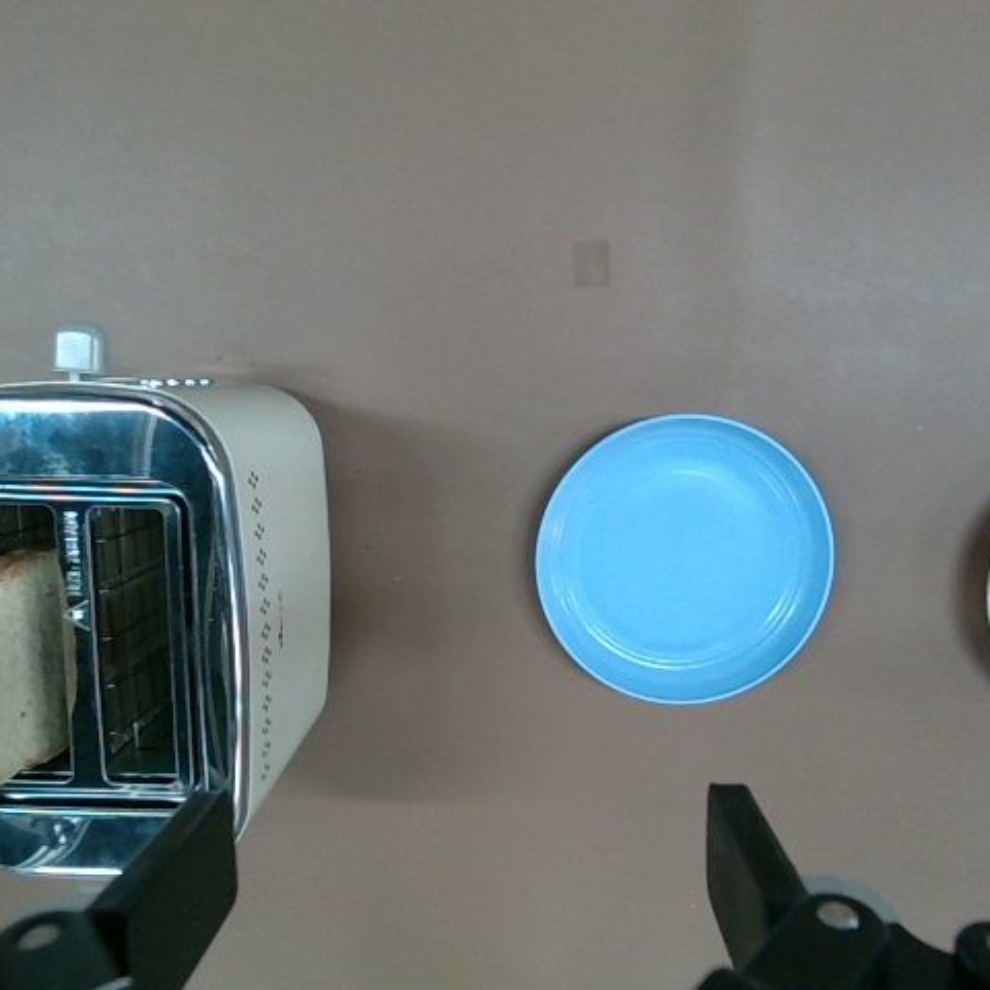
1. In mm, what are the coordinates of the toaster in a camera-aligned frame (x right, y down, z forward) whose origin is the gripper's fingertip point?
-151, -67, 201
